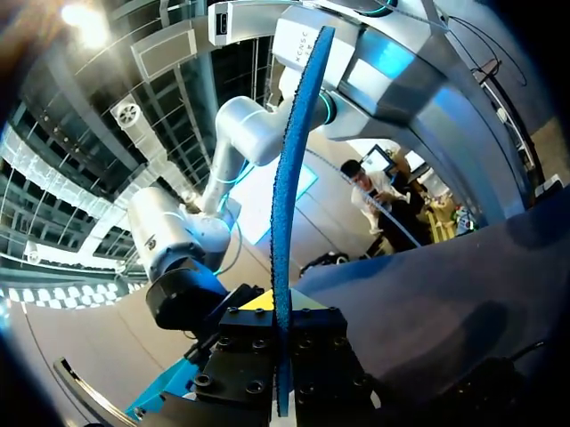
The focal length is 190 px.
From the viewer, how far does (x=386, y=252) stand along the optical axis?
6.545 feet

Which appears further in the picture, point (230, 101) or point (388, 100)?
point (230, 101)

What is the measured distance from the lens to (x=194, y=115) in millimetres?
4447

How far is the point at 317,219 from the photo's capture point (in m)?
2.210

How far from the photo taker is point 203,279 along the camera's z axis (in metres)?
0.175

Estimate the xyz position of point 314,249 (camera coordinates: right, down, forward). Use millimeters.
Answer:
(373, 381, 2218)

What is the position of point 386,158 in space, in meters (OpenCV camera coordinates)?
(1.281, -0.732, 2.006)

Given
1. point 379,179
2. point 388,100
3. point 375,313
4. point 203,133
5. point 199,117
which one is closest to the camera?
point 375,313

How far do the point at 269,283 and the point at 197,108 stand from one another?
16.328ft

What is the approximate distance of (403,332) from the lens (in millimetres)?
186

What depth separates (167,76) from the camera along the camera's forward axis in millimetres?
2855

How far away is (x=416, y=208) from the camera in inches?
73.56

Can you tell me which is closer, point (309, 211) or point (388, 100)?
point (388, 100)

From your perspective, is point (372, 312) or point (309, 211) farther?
point (309, 211)

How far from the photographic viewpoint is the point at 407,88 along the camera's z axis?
0.267 metres

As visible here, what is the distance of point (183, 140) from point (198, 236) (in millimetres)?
5935

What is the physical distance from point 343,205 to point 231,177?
6.169 feet

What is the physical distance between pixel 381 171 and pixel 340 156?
1.159 metres

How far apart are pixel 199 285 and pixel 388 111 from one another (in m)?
0.523

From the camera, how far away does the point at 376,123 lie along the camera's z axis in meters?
0.436

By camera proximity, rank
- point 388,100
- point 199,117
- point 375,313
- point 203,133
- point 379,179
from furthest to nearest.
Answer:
point 203,133 > point 199,117 > point 379,179 > point 388,100 > point 375,313

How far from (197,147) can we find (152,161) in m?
1.834

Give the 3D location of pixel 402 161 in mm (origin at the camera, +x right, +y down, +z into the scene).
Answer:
(1519, -723, 1996)
